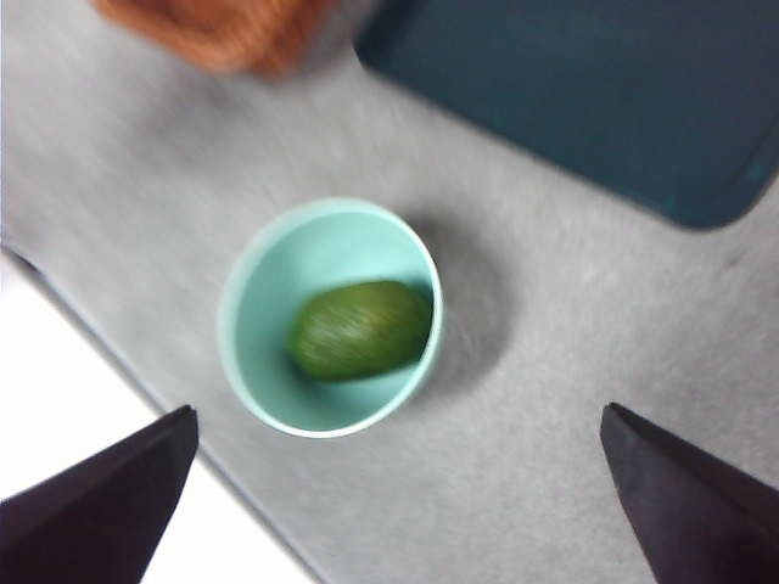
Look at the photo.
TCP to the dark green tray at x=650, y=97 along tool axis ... 21.0 cm.
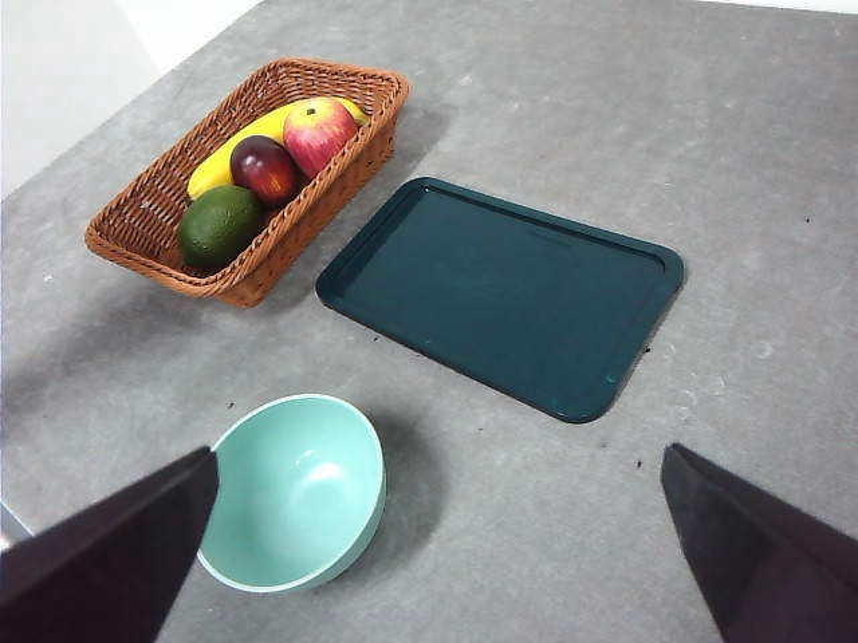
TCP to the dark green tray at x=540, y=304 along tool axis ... 32.7 cm.
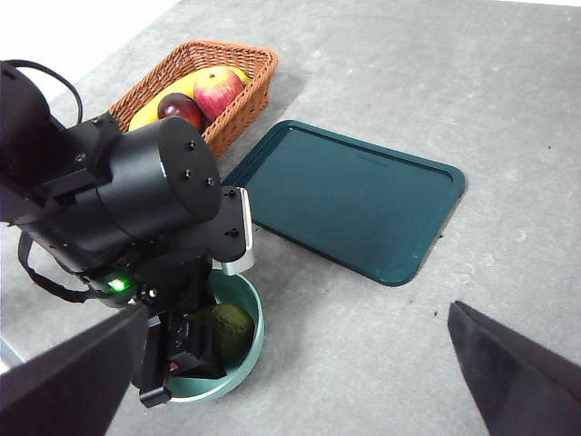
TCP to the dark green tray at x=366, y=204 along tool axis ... 32.9 cm.
